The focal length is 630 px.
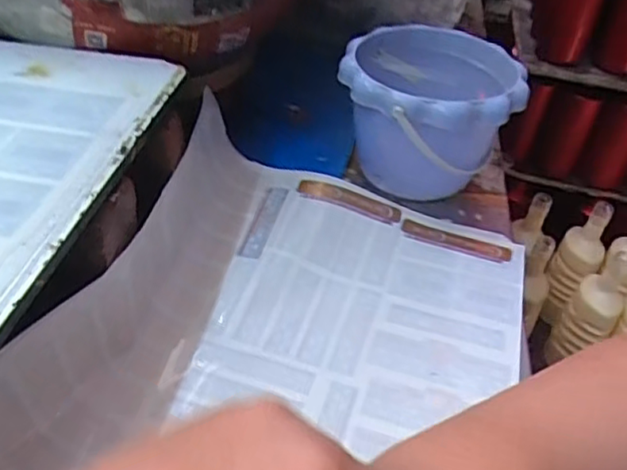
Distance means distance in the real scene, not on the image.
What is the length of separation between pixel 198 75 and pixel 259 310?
194 mm

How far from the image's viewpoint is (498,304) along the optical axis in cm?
48.0

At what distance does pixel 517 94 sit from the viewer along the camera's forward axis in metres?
0.510

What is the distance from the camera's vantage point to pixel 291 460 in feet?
0.448

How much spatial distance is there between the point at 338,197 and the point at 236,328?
16.1 cm

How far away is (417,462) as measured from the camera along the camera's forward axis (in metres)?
0.206

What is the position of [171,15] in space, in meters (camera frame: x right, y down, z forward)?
(-0.100, -0.155, 0.448)

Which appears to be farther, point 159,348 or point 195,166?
point 195,166

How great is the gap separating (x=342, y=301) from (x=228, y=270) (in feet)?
0.300

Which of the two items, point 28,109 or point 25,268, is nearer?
point 25,268

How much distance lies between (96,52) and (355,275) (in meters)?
0.253

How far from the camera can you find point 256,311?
0.450 m

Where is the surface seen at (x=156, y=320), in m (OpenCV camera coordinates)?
(-0.104, 0.057, 0.422)

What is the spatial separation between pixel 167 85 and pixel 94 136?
0.071m

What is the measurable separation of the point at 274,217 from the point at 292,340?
12.5cm

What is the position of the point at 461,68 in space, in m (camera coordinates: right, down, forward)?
(0.136, -0.153, 0.584)

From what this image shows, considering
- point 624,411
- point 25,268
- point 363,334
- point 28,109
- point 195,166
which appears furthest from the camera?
point 195,166

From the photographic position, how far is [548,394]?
276 millimetres

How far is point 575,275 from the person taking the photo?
1.168 meters

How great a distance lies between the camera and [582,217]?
4.148 feet

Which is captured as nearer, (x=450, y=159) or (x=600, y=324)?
(x=450, y=159)

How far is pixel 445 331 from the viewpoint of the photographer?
45.6 centimetres

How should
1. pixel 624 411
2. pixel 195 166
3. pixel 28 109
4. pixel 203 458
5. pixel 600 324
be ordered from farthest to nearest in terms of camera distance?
pixel 600 324 > pixel 195 166 > pixel 28 109 > pixel 624 411 > pixel 203 458
